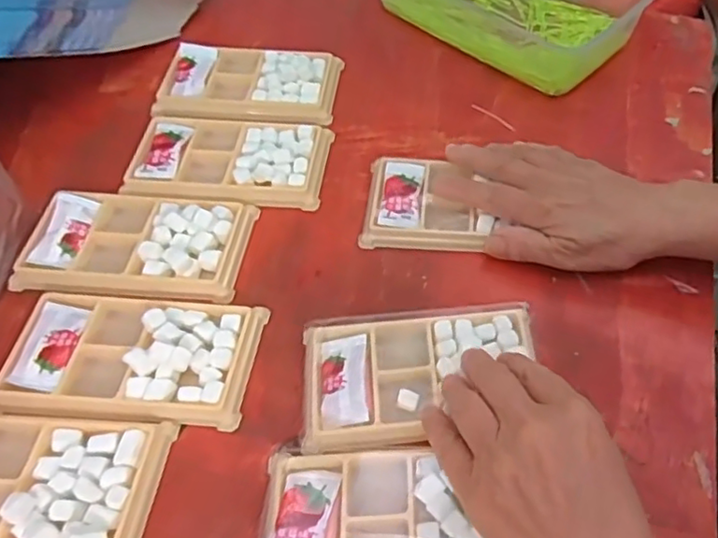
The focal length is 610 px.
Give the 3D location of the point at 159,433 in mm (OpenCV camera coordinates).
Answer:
(-105, 91, 350)

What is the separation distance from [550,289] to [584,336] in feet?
0.133

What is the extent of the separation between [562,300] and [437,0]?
322mm

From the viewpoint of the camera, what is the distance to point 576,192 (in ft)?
1.245

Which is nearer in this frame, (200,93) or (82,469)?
(82,469)

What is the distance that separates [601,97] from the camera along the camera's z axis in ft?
1.572

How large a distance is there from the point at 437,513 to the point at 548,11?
18.18 inches

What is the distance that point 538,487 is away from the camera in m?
0.242

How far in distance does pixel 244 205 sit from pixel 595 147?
264 millimetres

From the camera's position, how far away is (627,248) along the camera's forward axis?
358mm

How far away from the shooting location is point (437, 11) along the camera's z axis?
1.827 ft

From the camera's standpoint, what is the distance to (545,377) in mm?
290

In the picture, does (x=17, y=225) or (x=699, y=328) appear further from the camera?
(x=17, y=225)

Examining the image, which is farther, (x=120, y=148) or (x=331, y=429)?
(x=120, y=148)

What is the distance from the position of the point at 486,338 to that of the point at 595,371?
70 mm

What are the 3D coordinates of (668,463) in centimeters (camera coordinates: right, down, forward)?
(17.2, 10.9, 30.5)

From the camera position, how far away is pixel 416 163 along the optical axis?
1.475 feet

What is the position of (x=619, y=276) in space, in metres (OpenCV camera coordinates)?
(0.173, 0.004, 0.379)

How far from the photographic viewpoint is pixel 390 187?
17.24 inches

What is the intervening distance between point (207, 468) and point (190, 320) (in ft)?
0.301

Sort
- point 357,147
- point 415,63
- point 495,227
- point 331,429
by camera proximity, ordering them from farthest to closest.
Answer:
point 415,63, point 357,147, point 495,227, point 331,429

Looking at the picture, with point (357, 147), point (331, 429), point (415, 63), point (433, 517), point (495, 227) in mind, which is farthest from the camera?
point (415, 63)

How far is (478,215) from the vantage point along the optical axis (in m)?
0.414
